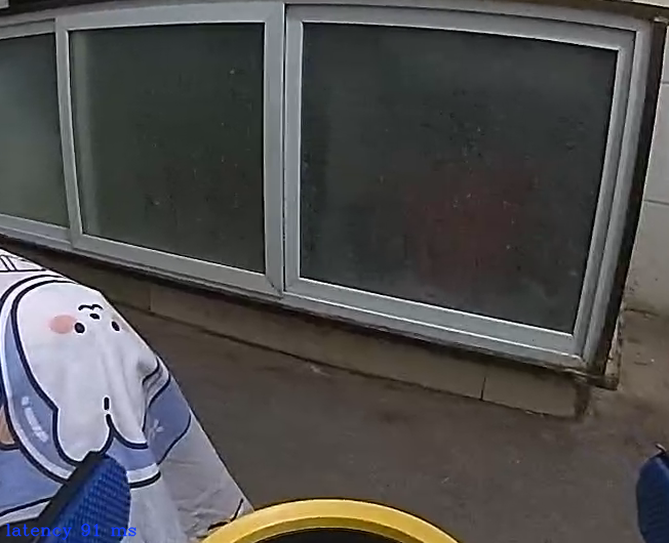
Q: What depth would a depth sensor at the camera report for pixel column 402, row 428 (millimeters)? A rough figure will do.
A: 1096 mm
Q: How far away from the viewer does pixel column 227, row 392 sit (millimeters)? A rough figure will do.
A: 1194 mm
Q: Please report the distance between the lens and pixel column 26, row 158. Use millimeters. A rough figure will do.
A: 1488 mm
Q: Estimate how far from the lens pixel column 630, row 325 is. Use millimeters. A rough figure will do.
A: 1432 mm
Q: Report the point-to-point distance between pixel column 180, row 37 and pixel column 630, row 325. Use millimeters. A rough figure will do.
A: 1224 mm
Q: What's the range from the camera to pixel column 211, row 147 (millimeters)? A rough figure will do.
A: 1208 mm
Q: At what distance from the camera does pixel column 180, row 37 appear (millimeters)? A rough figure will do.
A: 1150 mm
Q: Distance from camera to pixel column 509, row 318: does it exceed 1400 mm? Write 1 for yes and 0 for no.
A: 0
